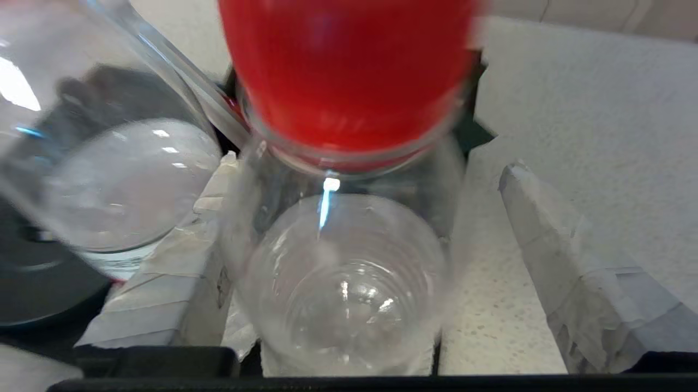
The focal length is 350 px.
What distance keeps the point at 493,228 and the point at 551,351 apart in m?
0.09

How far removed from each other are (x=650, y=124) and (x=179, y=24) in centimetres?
44.3

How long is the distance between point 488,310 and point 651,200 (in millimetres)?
149

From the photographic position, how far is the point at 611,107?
30.3cm

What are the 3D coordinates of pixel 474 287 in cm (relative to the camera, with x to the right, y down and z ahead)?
(8.7, 6.0, 24.2)

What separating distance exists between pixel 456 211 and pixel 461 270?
0.05 meters

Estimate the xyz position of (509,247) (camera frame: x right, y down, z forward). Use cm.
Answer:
(11.8, 3.5, 25.8)

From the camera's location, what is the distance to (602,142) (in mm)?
283

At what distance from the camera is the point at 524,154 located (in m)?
0.29

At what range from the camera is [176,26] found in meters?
0.35

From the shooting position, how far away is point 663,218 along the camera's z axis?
247 millimetres

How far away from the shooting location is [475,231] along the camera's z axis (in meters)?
0.27

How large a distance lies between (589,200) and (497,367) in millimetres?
144

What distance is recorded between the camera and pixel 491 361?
21.5 cm

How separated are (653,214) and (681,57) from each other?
0.21 m

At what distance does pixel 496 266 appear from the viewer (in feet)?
0.82

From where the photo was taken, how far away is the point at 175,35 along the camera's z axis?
342 mm

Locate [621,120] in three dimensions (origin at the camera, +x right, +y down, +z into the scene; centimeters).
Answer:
(23.1, -6.7, 29.4)
